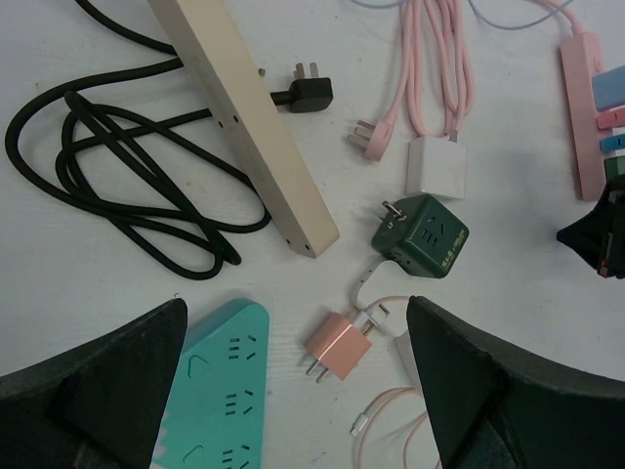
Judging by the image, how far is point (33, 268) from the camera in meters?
0.27

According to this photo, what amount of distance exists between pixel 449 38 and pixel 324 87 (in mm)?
185

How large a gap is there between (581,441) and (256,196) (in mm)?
295

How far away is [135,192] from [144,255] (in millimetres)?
49

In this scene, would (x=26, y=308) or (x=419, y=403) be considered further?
(x=419, y=403)

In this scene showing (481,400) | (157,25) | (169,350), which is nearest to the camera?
(481,400)

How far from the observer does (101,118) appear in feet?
0.91

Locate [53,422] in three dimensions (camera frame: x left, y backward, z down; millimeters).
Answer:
(49, -70, 34)

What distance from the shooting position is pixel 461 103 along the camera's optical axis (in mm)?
411

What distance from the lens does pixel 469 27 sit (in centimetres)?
42.1

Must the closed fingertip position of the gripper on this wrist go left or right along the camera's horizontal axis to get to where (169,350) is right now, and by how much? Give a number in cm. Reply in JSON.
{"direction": "left", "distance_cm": 4.2}

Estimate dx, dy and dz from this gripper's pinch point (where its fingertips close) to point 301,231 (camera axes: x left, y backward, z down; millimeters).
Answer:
(5, -145, -29)

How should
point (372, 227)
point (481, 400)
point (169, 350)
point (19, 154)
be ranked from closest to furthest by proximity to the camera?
point (481, 400) < point (169, 350) < point (19, 154) < point (372, 227)

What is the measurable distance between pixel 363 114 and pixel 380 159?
4.6cm

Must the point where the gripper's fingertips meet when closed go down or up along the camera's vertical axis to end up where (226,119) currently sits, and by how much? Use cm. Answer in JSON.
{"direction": "up", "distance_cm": 10.9}

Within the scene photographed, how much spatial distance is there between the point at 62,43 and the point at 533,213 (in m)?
0.49

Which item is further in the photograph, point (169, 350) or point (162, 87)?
point (162, 87)

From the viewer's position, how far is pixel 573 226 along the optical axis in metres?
0.43

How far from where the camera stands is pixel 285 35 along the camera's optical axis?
1.120 ft

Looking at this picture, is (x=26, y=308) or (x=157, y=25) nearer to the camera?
(x=26, y=308)

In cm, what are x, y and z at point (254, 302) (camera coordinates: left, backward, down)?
(5.1, -30.0, 5.1)

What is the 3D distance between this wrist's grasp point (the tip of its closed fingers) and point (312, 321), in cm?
20.3

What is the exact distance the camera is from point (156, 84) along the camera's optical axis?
301 millimetres

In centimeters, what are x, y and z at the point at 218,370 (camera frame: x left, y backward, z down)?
(7.4, -27.8, 9.7)

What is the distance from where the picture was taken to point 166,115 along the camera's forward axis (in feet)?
0.99

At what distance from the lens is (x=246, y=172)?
0.30 m

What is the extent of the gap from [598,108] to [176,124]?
47.4 cm
